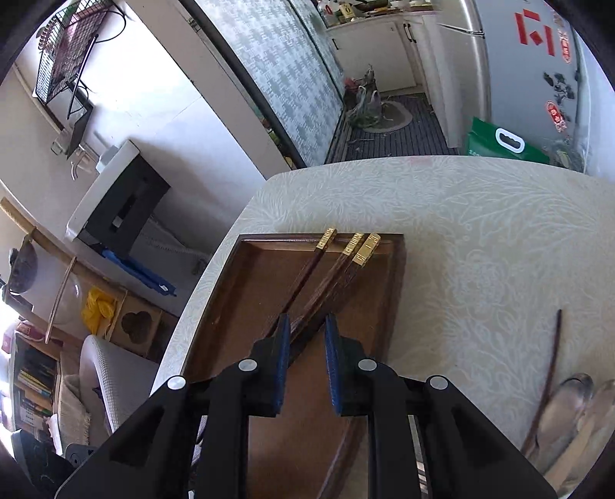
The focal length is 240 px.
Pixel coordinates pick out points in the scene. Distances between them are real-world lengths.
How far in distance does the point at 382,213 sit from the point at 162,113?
2.016 feet

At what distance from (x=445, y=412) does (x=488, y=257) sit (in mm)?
156

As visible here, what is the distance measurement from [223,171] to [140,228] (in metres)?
0.363

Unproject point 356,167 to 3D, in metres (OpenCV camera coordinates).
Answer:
(0.063, -0.117, 0.282)

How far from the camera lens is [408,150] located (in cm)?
107.8

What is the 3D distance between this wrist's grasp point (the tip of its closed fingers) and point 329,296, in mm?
52

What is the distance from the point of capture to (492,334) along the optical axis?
12.4 centimetres

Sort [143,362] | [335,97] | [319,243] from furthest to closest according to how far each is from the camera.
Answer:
[335,97] → [143,362] → [319,243]

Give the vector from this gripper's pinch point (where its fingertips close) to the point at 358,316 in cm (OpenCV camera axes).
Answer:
(3.8, 0.7, 4.3)

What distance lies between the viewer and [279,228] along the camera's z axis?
281 millimetres

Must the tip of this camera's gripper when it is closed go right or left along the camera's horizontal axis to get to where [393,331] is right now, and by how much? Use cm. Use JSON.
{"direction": "right", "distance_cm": 6.3}

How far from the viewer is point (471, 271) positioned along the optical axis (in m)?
0.156

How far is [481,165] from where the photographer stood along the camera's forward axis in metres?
0.200

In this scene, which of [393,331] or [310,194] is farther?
[310,194]

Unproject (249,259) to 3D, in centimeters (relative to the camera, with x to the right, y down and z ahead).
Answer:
(-6.2, 0.1, 25.3)

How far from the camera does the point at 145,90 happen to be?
376 millimetres

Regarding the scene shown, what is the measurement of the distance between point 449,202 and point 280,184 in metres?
0.233

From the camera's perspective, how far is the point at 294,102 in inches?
32.61

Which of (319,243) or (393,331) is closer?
(393,331)

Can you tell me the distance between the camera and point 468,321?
13.9cm

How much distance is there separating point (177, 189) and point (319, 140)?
0.685 meters

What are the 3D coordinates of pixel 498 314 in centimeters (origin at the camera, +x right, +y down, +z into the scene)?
(14.3, 4.1, 12.9)

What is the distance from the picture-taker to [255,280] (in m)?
0.237

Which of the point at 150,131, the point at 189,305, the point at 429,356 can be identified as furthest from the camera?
the point at 150,131

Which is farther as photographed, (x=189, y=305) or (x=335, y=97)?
(x=335, y=97)

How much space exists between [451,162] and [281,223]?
0.721ft

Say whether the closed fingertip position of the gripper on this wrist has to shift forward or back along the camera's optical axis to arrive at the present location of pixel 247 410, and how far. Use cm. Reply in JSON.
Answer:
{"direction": "back", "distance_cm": 6.4}
